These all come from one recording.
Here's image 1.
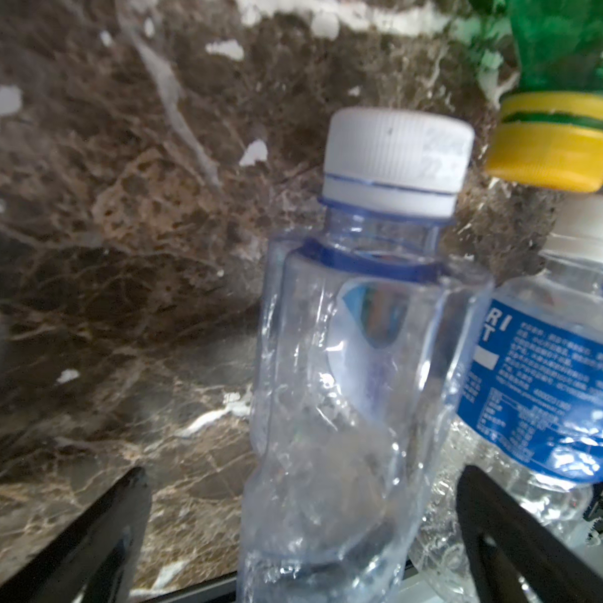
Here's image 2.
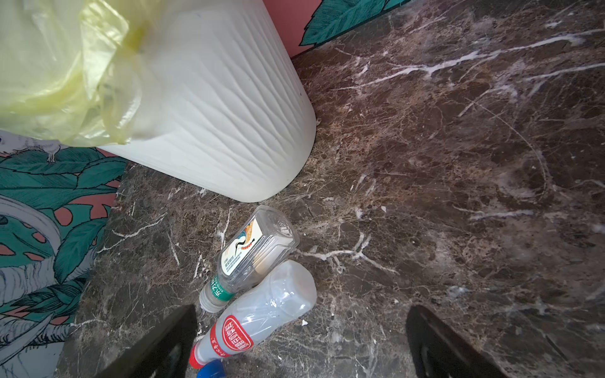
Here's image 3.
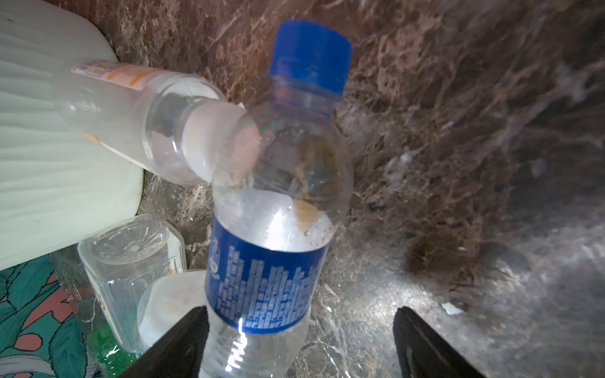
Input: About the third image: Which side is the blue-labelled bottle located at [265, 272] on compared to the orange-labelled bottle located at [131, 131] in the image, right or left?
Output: right
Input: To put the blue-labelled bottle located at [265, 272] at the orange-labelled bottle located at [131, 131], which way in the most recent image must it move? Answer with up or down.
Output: up
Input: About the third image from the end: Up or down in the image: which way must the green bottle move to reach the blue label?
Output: down
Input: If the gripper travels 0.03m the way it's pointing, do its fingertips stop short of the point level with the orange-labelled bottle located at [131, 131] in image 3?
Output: yep
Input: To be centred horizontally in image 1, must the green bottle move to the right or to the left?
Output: left
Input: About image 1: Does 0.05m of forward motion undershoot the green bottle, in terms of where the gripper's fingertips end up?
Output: nope
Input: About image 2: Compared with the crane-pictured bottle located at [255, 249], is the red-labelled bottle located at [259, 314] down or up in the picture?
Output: down
